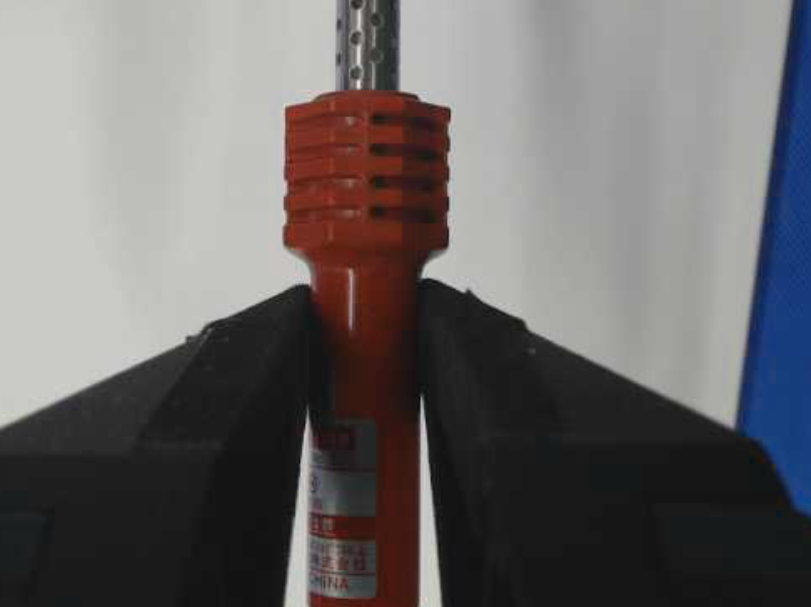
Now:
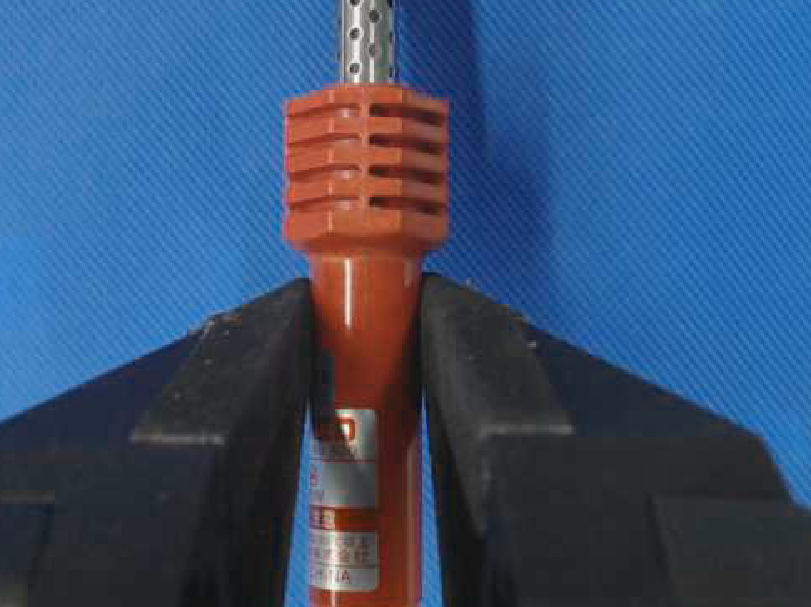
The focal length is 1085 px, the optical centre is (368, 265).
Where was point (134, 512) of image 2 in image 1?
on the gripper
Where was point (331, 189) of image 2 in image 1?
moved
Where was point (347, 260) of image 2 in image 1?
moved
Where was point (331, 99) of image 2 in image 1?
moved
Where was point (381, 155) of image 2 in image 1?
moved
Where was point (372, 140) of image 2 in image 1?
moved
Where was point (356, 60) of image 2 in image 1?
moved
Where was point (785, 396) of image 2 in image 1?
out of view
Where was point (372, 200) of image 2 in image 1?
moved
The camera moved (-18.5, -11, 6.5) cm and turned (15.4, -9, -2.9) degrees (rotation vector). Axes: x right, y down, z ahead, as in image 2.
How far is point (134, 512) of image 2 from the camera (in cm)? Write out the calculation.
Same point in image 1: it moves with the camera, so can't triangulate
Depth ≈ 7.6 cm
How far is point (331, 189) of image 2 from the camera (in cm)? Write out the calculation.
Same point in image 1: it moved, so can't triangulate
Depth ≈ 15.1 cm
